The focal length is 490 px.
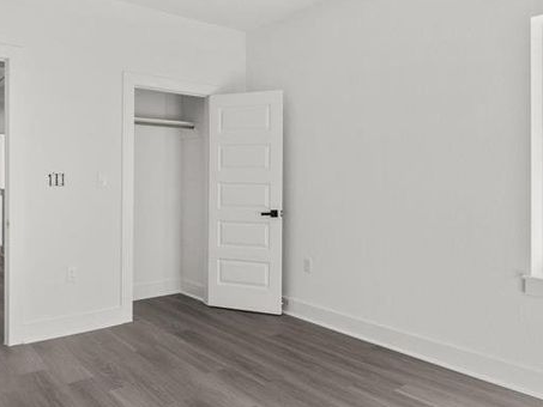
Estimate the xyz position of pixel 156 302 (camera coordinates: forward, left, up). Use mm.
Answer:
(5150, 1168, -1004)

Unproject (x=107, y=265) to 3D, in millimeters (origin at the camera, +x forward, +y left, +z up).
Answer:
(4379, 1422, -528)

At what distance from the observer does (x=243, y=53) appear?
5221 mm

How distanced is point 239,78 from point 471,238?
3.06 m

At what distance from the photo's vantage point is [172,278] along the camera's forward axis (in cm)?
553

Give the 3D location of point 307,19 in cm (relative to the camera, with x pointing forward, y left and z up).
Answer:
(441, -34, 171)

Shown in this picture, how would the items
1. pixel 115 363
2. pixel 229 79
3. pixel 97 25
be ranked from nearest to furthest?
1. pixel 115 363
2. pixel 97 25
3. pixel 229 79

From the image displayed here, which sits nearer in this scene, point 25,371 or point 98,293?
point 25,371

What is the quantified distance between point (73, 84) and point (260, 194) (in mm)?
1889

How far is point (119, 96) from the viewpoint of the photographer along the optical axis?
436cm

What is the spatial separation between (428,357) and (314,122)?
219 cm

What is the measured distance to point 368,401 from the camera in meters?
2.87

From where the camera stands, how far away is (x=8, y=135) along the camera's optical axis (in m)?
3.83

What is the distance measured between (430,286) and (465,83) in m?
1.44

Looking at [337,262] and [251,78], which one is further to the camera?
[251,78]

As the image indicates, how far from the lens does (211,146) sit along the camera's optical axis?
194 inches

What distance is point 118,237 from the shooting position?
4436mm

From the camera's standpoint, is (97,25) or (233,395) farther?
(97,25)

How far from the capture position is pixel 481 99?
3087 millimetres

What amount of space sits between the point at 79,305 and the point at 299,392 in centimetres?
217

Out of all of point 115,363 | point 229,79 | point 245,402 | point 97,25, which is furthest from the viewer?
point 229,79

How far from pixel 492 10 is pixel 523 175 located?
3.55 ft

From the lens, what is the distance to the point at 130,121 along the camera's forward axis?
4417 mm
